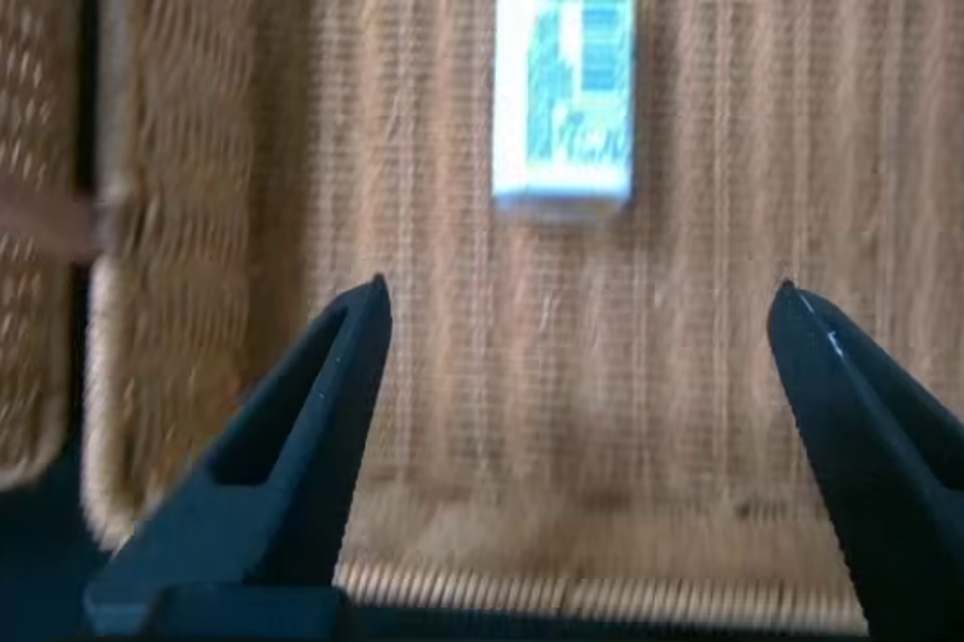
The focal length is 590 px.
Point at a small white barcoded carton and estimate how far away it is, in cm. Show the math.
Pixel: (565, 38)
Edges: (495, 109), (634, 112)
Apparent size = sqrt((634 - 495)^2 + (112 - 109)^2) = 139 px
True size: about 4.2 cm
Distance = focal length * true size / apparent size = 590 * 4.2 / 139 = 17.8 cm
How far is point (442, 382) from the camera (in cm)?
22.1
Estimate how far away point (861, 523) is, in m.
0.09
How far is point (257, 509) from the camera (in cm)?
7.5
